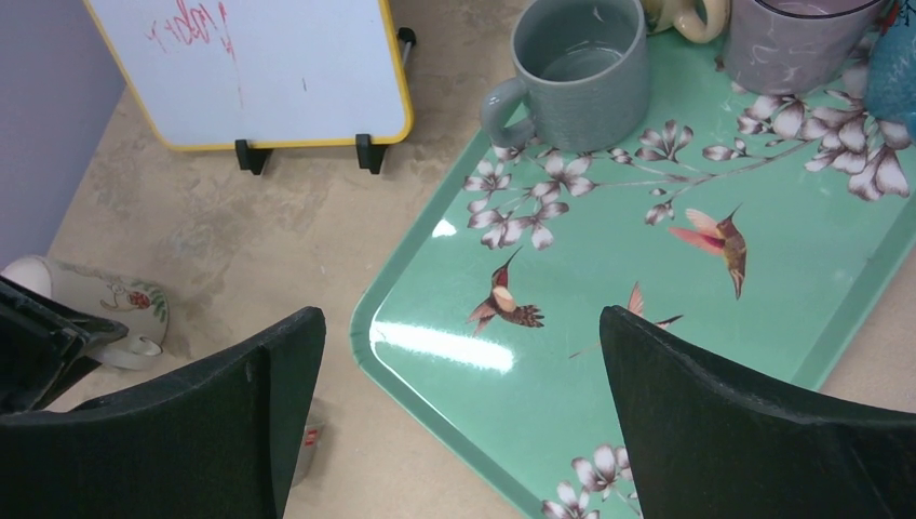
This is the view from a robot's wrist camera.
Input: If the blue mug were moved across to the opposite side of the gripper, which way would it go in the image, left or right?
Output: left
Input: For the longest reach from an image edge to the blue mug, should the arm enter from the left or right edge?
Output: left
